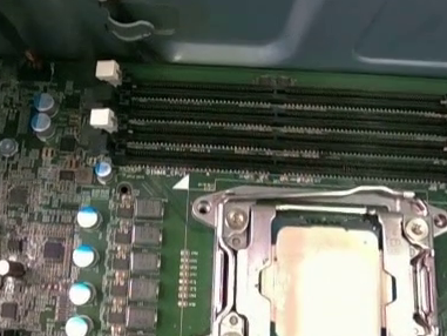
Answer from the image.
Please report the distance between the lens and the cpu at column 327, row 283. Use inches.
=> 6.9 inches
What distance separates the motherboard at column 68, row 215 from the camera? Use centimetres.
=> 18.1 centimetres
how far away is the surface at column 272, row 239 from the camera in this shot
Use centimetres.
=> 18.0 centimetres
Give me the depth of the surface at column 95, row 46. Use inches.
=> 7.7 inches
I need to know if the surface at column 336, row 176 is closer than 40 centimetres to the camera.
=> yes
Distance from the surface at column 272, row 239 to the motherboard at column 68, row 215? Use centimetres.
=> 8.1 centimetres
